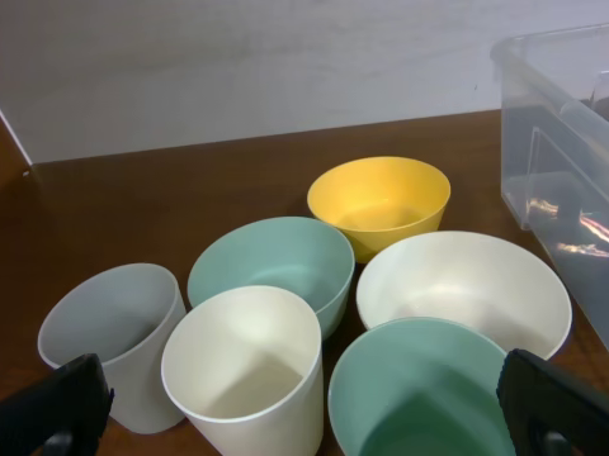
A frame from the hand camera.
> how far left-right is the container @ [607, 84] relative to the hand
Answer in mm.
256 millimetres to the right
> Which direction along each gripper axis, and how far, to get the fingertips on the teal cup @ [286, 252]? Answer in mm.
19 millimetres to the left, 98 millimetres down, 231 millimetres forward
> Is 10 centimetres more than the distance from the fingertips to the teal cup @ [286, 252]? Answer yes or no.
No
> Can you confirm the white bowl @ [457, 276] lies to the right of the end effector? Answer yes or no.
Yes
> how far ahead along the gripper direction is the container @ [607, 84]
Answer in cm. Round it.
Roughly 30 centimetres
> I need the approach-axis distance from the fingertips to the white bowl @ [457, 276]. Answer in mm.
Roughly 179 millimetres
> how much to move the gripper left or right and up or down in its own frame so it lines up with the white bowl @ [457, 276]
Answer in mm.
107 millimetres to the right, 88 millimetres down
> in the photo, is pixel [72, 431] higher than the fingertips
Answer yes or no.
No
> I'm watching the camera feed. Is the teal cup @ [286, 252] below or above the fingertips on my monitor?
Above
